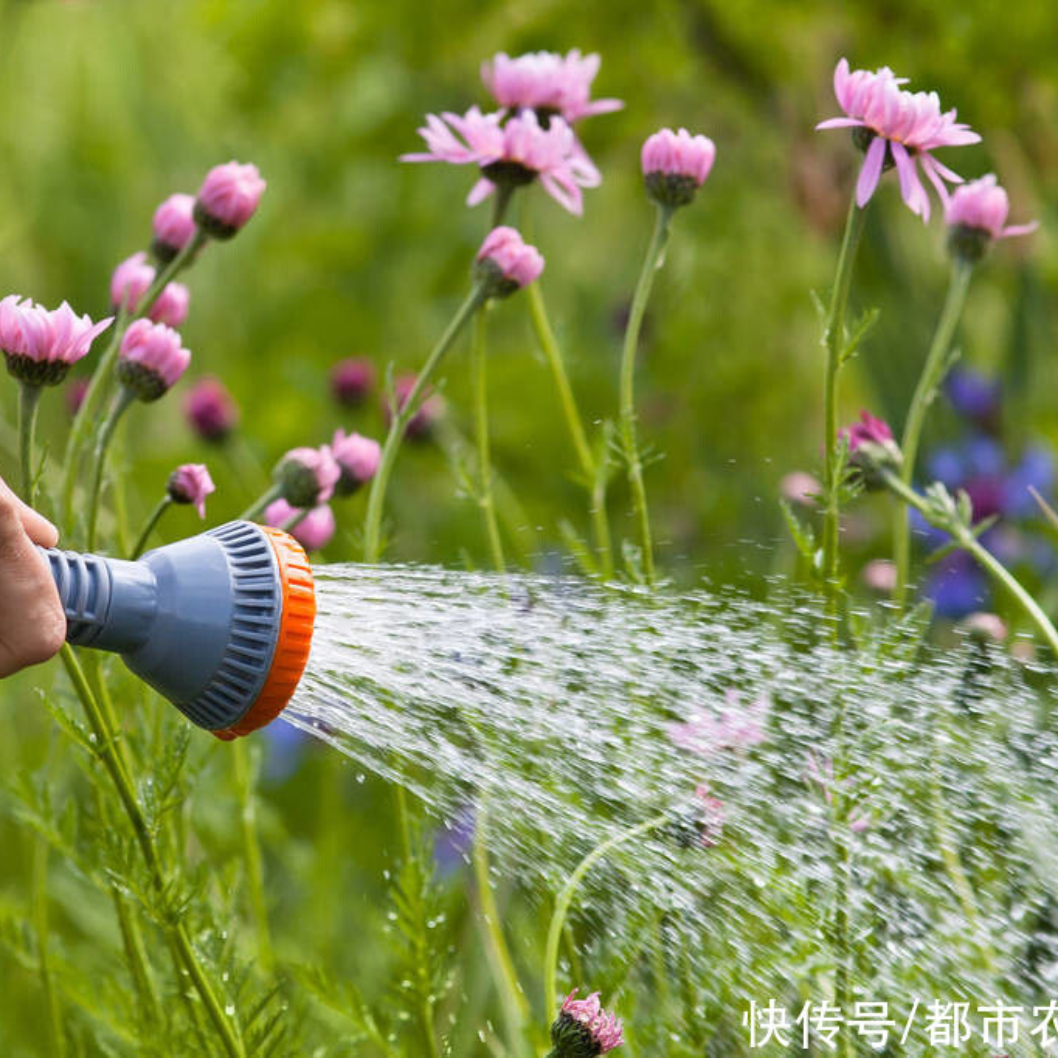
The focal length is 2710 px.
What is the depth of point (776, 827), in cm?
79.4
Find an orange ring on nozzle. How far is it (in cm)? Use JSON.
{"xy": [287, 635], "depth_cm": 73.1}
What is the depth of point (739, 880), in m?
0.800
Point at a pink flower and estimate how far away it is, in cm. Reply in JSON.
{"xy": [509, 152], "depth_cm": 84.7}
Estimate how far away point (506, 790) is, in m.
0.845
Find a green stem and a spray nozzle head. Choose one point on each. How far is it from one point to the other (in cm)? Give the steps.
Green stem: at (833, 408), depth: about 79.6 cm
Spray nozzle head: at (214, 624), depth: about 73.2 cm
Difference across the image: about 18.8 cm
Depth difference = 79.6 - 73.2 = 6.4 cm
Total distance = sqrt(difference across the image^2 + depth difference^2) = sqrt(18.8^2 + 6.4^2) = 19.9 cm
